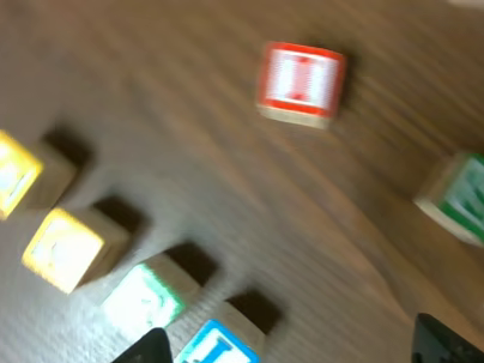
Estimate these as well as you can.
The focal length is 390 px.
If you cut out the fish-picture cube at pixel (302,72) and the yellow cube at pixel (78,243) and pasted them in a row keeping their left-to-right order, which would be leftmost, the yellow cube at pixel (78,243) or the fish-picture cube at pixel (302,72)?
Answer: the yellow cube
If you flipped this picture across its vertical axis, on which side of the yellow cube at pixel (78,243) would the fish-picture cube at pixel (302,72) be: right or left?
Answer: left
